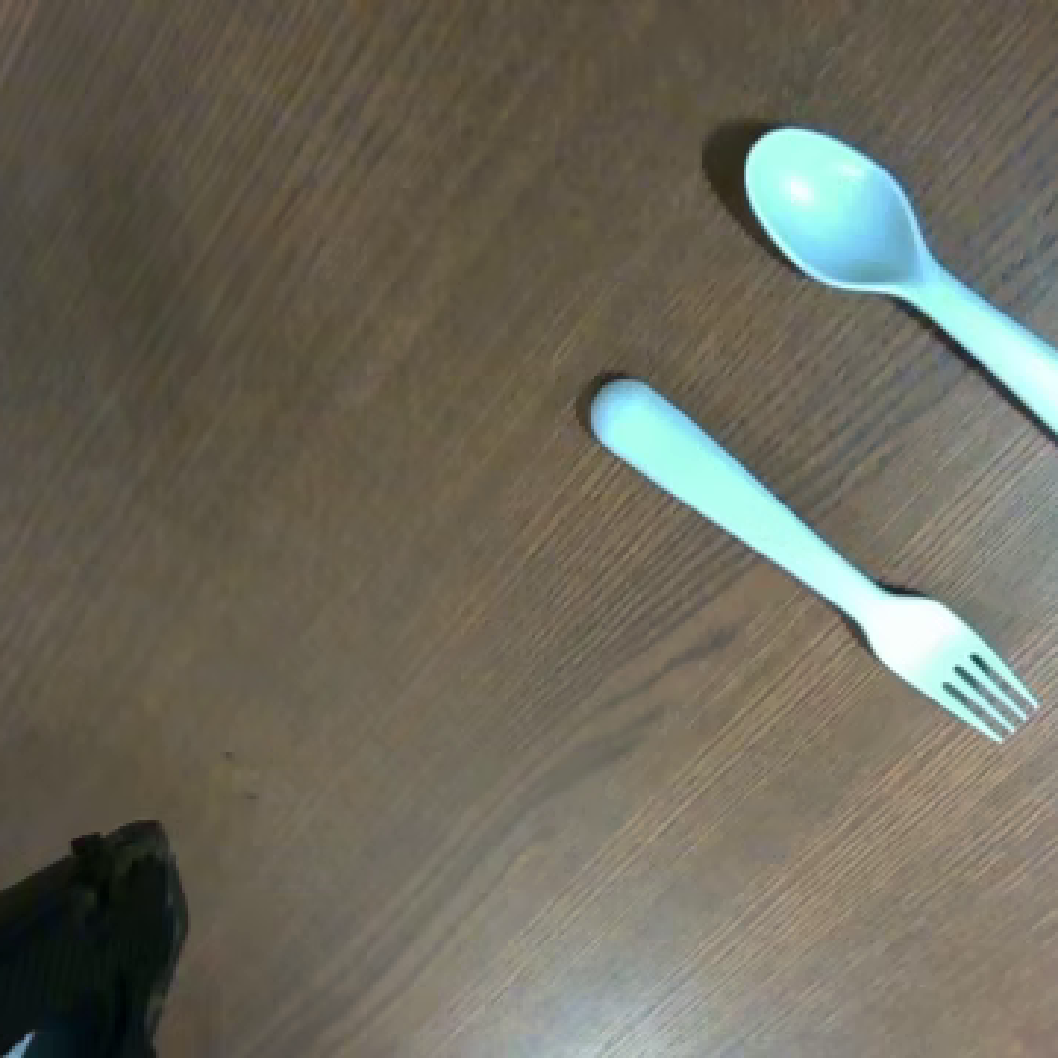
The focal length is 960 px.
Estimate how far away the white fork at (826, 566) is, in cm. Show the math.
True size ≈ 17.0 cm
Edge pixels: (600, 391), (1025, 721)
Apparent size = √((1025 − 600)² + (721 − 391)²) = 538 px
Distance from the camera = focal length × true size / apparent size = 960 × 17.0 / 538 = 30.3 cm
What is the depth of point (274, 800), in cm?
34.0
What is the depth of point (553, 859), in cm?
33.5
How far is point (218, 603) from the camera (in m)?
0.321
